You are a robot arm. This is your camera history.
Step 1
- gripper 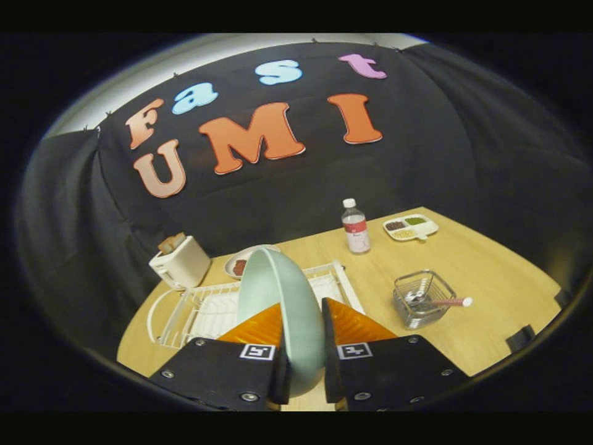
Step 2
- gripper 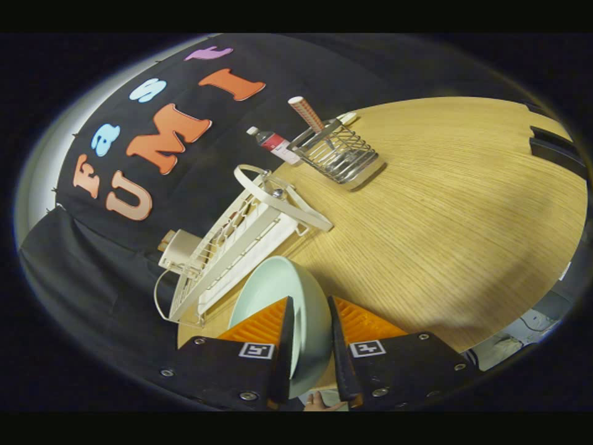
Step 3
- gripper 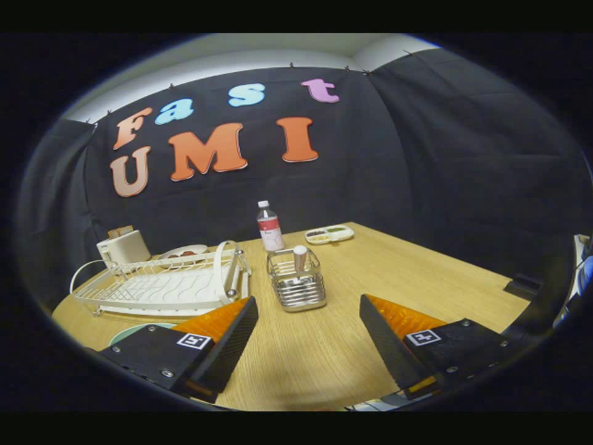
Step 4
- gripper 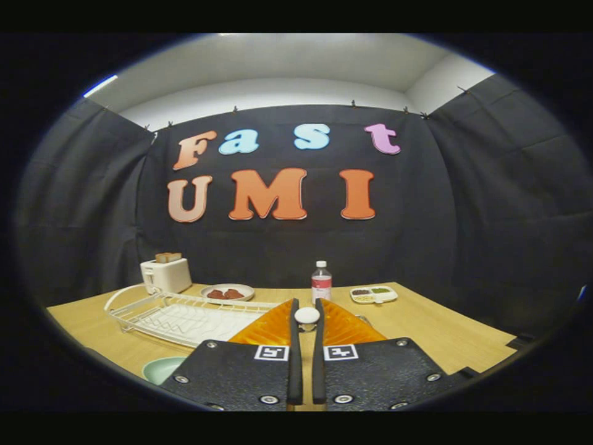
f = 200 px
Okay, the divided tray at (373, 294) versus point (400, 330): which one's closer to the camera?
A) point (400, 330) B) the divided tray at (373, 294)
A

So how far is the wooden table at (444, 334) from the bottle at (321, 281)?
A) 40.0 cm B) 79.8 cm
A

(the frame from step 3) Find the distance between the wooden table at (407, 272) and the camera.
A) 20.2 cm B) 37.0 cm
B

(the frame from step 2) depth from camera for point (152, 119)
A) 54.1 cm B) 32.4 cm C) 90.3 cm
A

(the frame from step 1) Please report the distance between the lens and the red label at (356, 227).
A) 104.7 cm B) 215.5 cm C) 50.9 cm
C

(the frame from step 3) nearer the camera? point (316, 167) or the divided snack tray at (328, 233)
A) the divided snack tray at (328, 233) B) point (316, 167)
A

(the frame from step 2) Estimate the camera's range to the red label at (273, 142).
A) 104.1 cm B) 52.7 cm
B

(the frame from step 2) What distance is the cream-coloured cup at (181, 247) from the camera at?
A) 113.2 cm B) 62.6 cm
B

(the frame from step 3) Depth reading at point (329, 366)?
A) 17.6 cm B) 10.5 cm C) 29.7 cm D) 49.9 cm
A

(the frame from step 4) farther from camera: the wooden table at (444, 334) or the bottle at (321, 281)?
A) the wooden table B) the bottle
B

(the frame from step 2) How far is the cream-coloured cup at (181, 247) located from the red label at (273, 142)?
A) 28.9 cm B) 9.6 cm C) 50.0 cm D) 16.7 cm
C

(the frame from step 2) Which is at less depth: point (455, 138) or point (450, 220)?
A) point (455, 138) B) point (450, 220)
B

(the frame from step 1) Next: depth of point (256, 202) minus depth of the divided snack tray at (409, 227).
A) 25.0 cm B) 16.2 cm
B

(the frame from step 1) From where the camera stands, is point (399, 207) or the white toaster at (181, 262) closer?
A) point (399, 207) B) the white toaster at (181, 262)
B

